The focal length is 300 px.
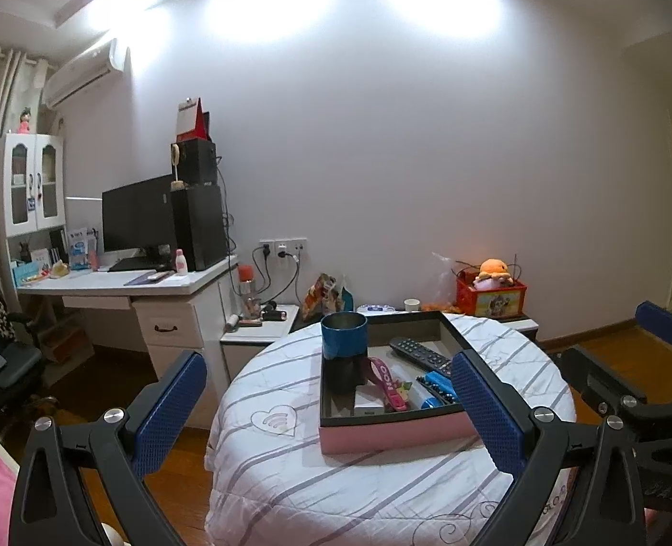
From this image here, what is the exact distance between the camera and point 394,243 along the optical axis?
55.23 inches

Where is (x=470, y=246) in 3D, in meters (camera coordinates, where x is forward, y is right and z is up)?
(1.391, 0.685, 0.134)

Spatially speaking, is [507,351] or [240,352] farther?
[240,352]

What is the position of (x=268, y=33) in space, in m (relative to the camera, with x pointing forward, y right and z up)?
(1.145, -0.345, 1.261)

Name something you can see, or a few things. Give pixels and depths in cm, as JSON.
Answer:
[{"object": "pink strap", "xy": [388, 380], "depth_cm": 35.5}, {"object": "striped white cloth", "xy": [333, 493], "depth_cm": 23.6}, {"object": "orange plush", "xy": [494, 270], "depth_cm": 127.4}, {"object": "low cabinet", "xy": [257, 335], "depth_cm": 120.3}, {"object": "white desk", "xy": [142, 287], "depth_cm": 95.2}, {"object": "blue cup", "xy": [344, 335], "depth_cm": 36.9}]

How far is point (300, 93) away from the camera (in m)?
1.235

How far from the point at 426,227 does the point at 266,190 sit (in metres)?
0.795

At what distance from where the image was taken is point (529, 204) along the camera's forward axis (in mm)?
1324

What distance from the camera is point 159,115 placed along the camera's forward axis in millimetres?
1267

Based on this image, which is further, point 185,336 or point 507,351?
point 185,336

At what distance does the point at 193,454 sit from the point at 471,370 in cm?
130.6

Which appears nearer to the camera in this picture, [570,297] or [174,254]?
[174,254]

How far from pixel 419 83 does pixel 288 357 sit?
4.528 feet

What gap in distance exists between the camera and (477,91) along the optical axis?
119.1 cm

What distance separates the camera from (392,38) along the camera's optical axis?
1138 millimetres

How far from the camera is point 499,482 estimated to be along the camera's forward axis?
210 mm

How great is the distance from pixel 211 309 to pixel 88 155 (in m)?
1.474

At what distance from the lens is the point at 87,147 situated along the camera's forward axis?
131.5cm
